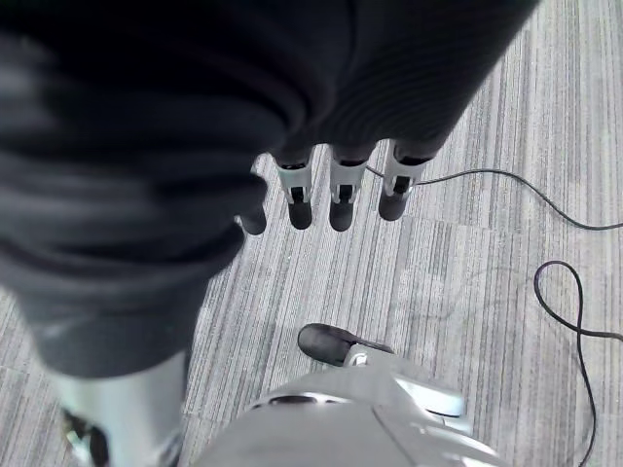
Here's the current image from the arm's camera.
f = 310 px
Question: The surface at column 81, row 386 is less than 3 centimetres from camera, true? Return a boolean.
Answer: false

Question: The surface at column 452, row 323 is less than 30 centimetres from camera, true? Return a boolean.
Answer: false

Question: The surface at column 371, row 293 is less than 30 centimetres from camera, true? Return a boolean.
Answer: false

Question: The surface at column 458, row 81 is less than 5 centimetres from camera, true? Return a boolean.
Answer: false

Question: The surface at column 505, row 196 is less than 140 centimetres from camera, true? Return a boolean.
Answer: true

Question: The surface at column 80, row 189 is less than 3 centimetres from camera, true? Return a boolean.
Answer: false

